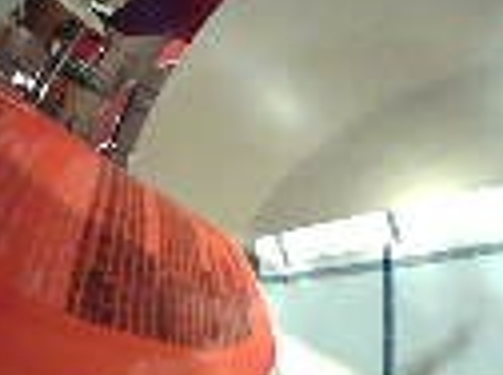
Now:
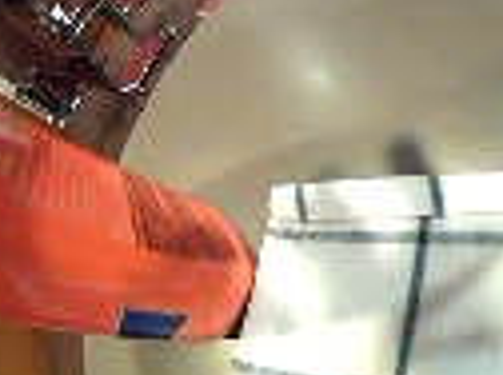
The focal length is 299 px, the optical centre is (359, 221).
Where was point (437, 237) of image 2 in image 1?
[398, 262]
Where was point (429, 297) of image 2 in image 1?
[401, 312]
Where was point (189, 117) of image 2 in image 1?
[170, 180]
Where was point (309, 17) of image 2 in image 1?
[263, 72]
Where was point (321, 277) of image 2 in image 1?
[308, 310]
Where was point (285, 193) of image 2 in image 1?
[267, 243]
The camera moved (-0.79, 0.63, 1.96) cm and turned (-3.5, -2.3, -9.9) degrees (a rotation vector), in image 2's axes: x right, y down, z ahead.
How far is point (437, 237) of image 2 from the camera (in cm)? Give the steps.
Same point in image 1: (398, 262)
Lens distortion: small
Corrected for the turn = (398, 262) rotated by (3.5, 2.3, 9.9) degrees = (404, 251)
Parallax in x = 404 − 437 = -33 px
Pixels from centre = 404 − 359 = 45 px
Depth = (focal length × move right − pixels from centre × move ahead) ÷ parallax = (299 × (-0.79) − 45 × 1.96) ÷ (-33) = (-236.21 − 88.2) ÷ (-33) = -324.41 ÷ (-33) = 9.8 cm
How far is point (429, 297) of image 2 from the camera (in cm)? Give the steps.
Same point in image 1: (401, 312)
Lens distortion: small
Corrected for the turn = (401, 312) rotated by (3.5, 2.3, 9.9) degrees = (398, 300)
Parallax in x = 398 − 429 = -31 px
Pixels from centre = 398 − 359 = 39 px
Depth = (focal length × move right − pixels from centre × move ahead) ÷ parallax = (299 × (-0.79) − 39 × 1.96) ÷ (-31) = (-236.21 − 76.44) ÷ (-31) = -312.65 ÷ (-31) = 10.1 cm
